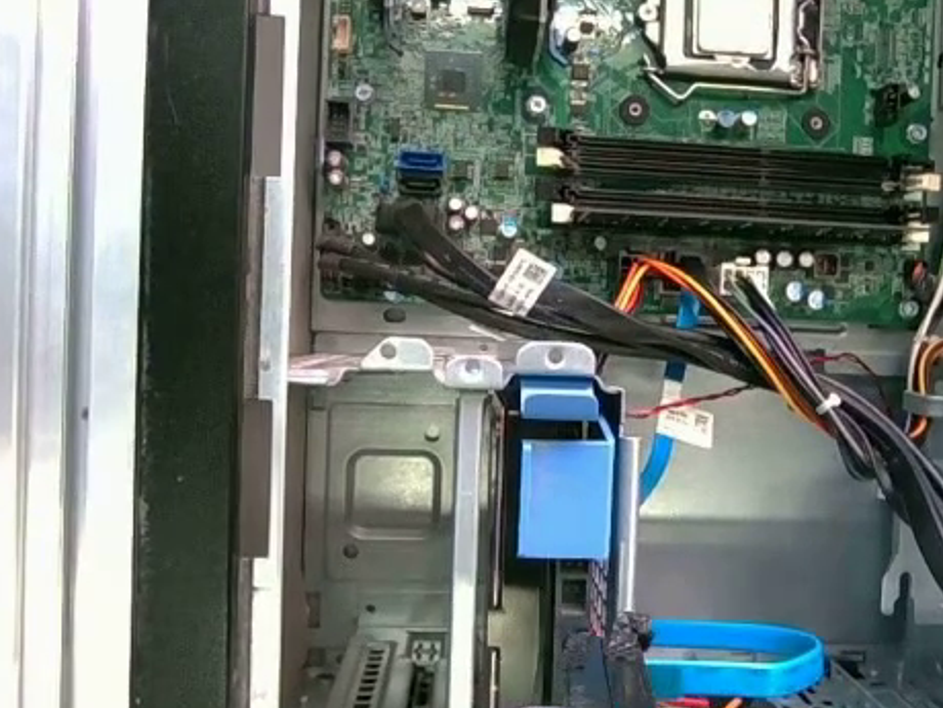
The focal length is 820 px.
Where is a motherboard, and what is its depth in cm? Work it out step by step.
Location: (609, 54)
Opposite edges: (326, 79), (931, 87)
Span in the image = sqrt((931 - 326)**2 + (87 - 79)**2) = 605 px
True span ~ 24.4 cm
Depth = focal length * true span / span in the image = 820 * 24.4 / 605 = 33.1 cm
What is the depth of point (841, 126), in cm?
32.9
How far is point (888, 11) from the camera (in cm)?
33.1
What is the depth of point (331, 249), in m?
0.28
